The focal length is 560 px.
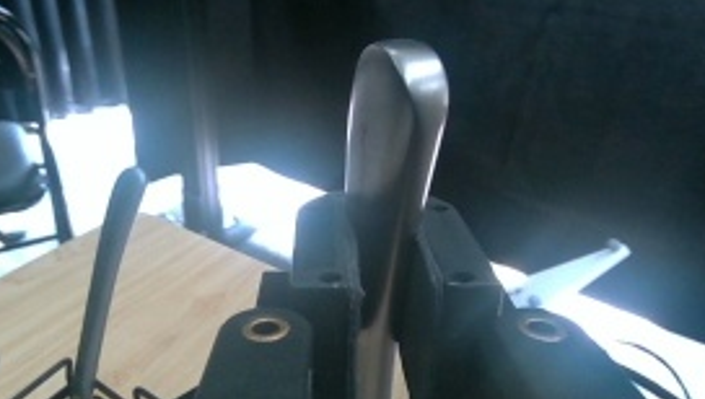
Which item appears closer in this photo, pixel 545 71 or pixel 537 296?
pixel 537 296

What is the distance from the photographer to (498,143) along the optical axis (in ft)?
3.936

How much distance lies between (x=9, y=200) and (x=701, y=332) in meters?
1.323

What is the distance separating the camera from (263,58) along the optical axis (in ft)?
4.926

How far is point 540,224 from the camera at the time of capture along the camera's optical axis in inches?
47.56

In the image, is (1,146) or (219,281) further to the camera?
(1,146)

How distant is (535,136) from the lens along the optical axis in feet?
3.776

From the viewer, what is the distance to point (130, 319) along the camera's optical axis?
474 mm

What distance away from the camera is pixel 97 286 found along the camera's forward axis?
0.821 feet

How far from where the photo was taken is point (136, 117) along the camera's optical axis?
4.621ft

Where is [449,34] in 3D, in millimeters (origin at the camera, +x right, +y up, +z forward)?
(197, 337, 1185)

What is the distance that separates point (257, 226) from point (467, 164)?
0.774 m

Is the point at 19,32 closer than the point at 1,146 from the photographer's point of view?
Yes

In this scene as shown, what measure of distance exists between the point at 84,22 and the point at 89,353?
2.242 metres

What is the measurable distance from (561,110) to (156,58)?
92.9 cm

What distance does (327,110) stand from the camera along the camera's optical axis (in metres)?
1.435

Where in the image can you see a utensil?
(392, 123)

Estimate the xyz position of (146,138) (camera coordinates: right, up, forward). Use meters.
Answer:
(-0.538, 0.158, 1.442)
